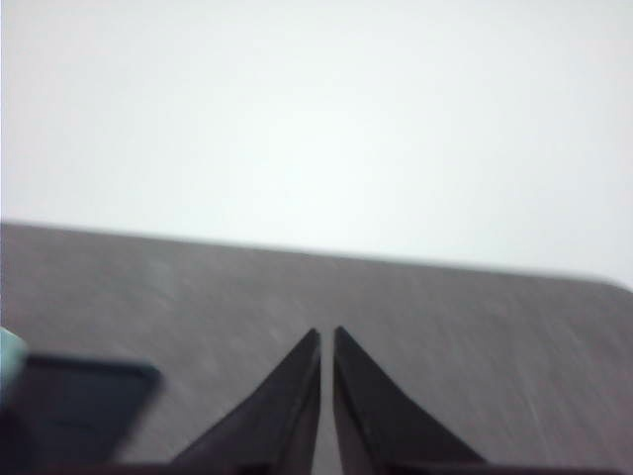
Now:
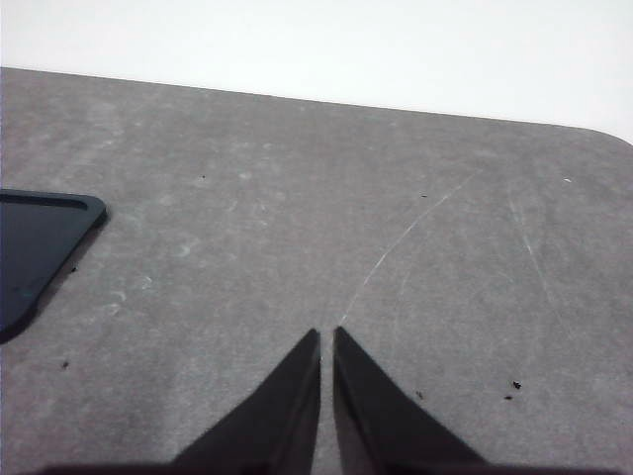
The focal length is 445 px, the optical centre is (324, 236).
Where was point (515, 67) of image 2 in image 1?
[521, 225]
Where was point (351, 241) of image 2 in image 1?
hidden
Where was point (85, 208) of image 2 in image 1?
[143, 376]
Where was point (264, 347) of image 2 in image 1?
out of view
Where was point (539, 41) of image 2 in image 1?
[540, 203]
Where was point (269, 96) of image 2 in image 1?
[301, 250]
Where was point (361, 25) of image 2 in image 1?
[381, 193]
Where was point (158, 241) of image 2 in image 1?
[202, 410]
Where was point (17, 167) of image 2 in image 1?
[88, 333]
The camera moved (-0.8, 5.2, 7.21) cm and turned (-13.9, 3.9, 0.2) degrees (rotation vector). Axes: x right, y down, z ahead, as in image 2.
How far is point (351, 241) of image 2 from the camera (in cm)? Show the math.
Match in image 1: hidden, so can't triangulate
Depth by eye ≈ 37.9 cm
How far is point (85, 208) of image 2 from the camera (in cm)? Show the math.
Match in image 1: (143, 376)
Lens distortion: small
With the camera's turn undone = (143, 376) rotated by (13.9, -3.9, -0.2) degrees = (116, 267)
Parallax in y = 267 − 208 = 59 px
Pixels from centre = 267 − 236 = 31 px
Depth = (focal length × move down − pixels from centre × move ahead) ÷ parallax = (445 × 5.2 − 31 × 7.21) ÷ 59 = (2314 − 223.51) ÷ 59 = 2090.49 ÷ 59 = 35.4 cm
